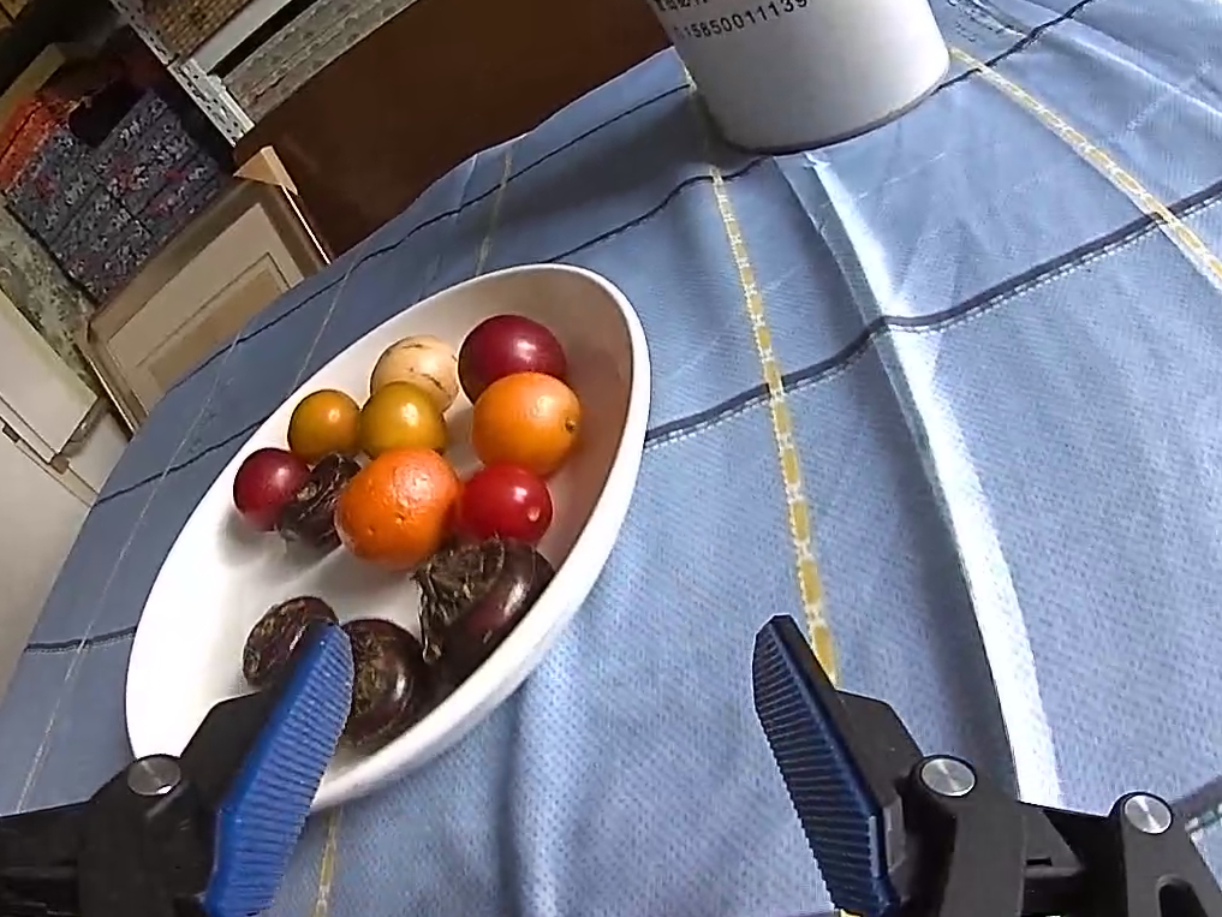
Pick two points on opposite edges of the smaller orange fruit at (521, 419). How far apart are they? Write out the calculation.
Real size ≈ 3.5 cm
Edges: (475, 408), (578, 433)
Size in the image = √((578 - 475)² + (433 - 408)²) = 106 px
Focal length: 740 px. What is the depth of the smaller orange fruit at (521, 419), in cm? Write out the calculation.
Distance = focal length × real size / size in the image = 740 × 3.5 / 106 = 24.4 cm
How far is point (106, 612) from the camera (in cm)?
43.1
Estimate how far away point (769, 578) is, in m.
0.188
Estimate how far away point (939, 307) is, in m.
0.215
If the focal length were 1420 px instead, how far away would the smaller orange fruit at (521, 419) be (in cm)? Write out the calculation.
Distance = focal length × real size / size in the image = 1420 × 3.5 / 106 = 46.9 cm
